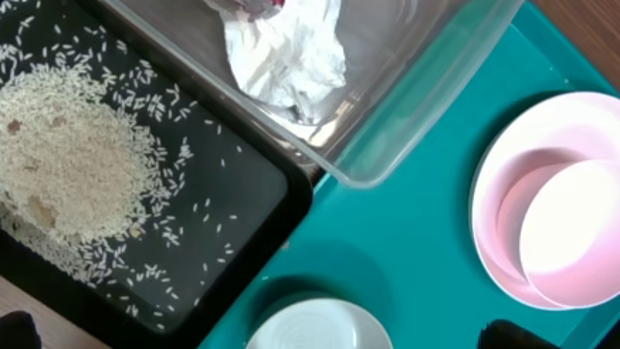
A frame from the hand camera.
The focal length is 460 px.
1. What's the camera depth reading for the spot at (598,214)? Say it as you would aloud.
Forty-three centimetres.
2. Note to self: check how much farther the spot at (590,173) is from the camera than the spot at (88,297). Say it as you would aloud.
Eight centimetres.
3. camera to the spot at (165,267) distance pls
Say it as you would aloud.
Thirty-five centimetres.
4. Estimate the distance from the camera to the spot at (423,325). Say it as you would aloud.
Forty-two centimetres.
